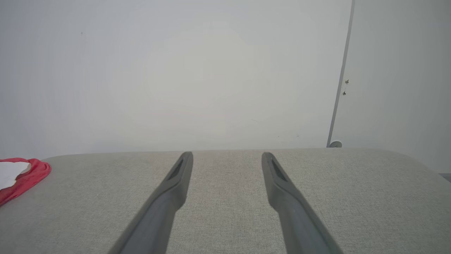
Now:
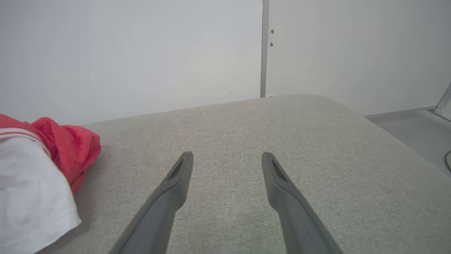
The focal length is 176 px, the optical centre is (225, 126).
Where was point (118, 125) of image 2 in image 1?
[204, 159]
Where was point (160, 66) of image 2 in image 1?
[236, 107]
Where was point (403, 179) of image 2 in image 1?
out of view
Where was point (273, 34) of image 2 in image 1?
[347, 84]
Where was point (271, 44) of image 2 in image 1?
[344, 93]
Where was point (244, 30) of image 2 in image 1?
[319, 81]
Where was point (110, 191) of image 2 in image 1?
[212, 227]
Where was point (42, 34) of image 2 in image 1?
[152, 75]
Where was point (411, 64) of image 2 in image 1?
out of view
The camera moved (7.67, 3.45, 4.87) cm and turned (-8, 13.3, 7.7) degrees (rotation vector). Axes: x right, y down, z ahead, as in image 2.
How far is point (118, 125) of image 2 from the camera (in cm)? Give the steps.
Match in image 1: (204, 159)
Lens distortion: small
Corrected for the turn = (204, 159) rotated by (8, -13.3, -7.7) degrees = (165, 141)
Disparity in x = 165 − 118 = 47 px
Pixels from centre = 165 − 225 = -60 px
Depth = (focal length × move right − pixels from centre × move ahead) ÷ disparity = (176 × 7.67 − (-60) × 4.87) ÷ 47 = (1349.92 − (-292.2)) ÷ 47 = 1642.12 ÷ 47 = 34.9 cm
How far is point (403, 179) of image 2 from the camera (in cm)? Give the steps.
Match in image 1: out of view, so can't triangulate
Depth ≈ 19.1 cm
